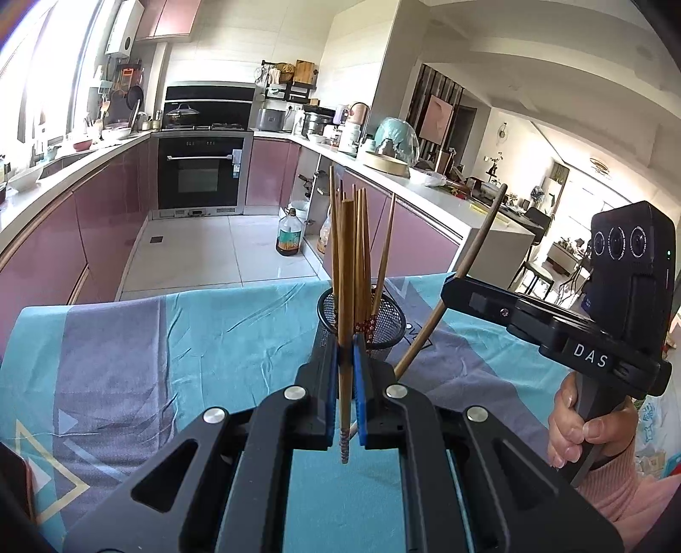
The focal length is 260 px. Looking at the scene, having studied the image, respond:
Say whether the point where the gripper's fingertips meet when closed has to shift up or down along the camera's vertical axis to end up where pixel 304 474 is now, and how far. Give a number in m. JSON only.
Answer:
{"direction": "down", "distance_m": 0.127}

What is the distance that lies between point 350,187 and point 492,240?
714mm

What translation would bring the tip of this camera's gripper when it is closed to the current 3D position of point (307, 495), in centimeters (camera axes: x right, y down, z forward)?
(-2.6, 13.8, 1.8)

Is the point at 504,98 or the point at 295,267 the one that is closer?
the point at 295,267

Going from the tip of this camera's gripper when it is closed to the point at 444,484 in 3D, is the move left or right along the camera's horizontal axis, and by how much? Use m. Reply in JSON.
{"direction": "right", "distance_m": 0.021}

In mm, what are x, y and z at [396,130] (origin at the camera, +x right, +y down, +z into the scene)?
(329, -877, 1394)

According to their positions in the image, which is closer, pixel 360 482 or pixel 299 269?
pixel 360 482

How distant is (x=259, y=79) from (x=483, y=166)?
3.714m

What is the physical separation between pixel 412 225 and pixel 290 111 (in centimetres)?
200.6

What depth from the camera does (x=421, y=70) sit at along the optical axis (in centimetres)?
248.9

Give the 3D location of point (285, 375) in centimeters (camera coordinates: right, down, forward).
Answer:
(-5.7, 10.2, 24.7)

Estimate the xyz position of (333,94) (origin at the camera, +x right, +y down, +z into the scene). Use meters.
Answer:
(-0.072, -1.535, 1.849)

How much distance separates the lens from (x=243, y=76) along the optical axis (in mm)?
1795

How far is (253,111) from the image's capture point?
2.003 metres

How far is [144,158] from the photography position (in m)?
1.406

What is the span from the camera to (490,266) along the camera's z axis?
2.739ft

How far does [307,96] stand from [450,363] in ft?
8.906

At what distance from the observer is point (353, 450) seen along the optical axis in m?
0.194

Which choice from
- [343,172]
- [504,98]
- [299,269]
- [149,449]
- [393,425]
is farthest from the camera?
[504,98]

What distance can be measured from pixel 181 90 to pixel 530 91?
3.758 metres

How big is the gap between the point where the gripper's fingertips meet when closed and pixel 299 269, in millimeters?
1556

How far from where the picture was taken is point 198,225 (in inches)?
73.26

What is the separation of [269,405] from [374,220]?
1.039 meters

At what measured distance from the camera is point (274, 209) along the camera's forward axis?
2270mm

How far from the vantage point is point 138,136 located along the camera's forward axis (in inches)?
46.89

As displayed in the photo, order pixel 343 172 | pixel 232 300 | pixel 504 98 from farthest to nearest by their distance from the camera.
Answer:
1. pixel 504 98
2. pixel 343 172
3. pixel 232 300
